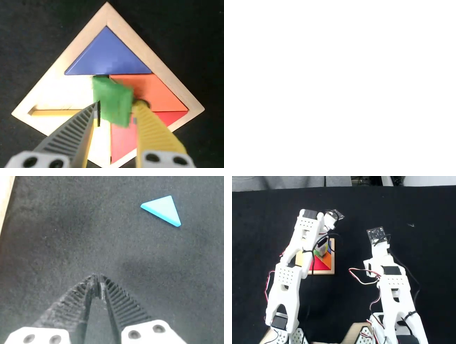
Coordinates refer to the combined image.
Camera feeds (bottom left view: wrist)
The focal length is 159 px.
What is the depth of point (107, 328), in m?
0.169
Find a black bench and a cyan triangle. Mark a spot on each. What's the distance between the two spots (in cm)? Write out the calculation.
Black bench: at (52, 228), depth: about 17.1 cm
Cyan triangle: at (163, 209), depth: about 17.6 cm
Difference across the image: about 12.2 cm
Depth difference = 17.6 - 17.1 = 0.5 cm
Distance = sqrt(difference across the image^2 + depth difference^2) = sqrt(12.2^2 + 0.5^2) = 12.2 cm
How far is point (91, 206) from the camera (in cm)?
17.5
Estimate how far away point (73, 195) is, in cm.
17.4
